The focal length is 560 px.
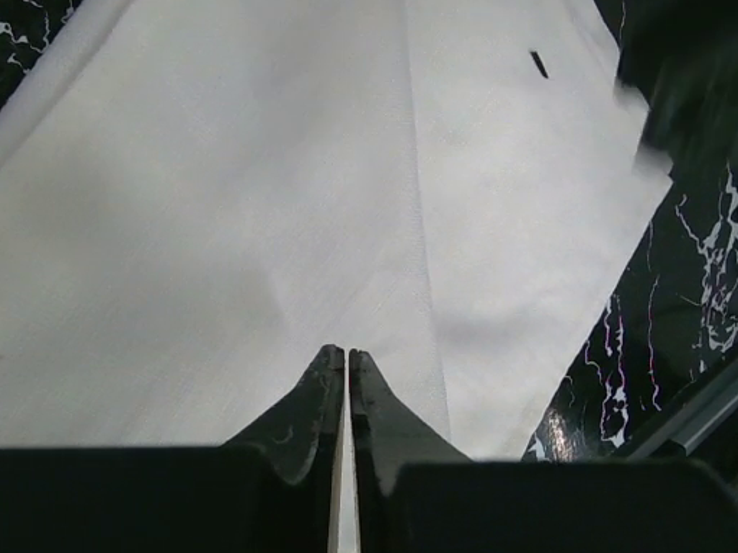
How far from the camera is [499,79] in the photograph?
0.729 feet

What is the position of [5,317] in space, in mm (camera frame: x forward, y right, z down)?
(147, -98, 11)

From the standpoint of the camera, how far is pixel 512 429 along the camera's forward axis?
0.269 m

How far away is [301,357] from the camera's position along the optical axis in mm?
197

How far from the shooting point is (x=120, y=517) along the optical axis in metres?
0.031

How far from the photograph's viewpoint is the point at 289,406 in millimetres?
99

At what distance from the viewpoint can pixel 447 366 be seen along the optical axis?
0.781 ft

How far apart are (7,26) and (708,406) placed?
16.01 inches

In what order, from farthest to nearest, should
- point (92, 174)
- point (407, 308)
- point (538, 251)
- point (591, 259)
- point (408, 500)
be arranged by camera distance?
point (591, 259) > point (538, 251) > point (407, 308) > point (92, 174) > point (408, 500)

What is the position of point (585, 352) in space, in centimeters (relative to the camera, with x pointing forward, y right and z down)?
(28.8, 11.1, 3.9)

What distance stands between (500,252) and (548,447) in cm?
11.4

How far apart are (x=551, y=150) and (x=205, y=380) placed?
0.172 m

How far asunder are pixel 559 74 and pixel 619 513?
0.239 meters

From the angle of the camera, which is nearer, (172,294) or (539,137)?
(172,294)

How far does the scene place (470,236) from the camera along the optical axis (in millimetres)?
230

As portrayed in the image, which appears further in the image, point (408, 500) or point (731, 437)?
point (731, 437)

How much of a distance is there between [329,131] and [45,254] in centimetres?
9.4

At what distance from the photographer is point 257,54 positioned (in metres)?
0.170

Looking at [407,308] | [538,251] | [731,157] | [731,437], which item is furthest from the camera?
[731,437]

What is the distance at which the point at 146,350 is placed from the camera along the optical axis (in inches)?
6.59

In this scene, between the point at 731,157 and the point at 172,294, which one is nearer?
the point at 172,294

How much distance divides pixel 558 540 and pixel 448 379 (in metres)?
0.212

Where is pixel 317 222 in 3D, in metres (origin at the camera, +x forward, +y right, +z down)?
(0.190, -0.017, -0.018)
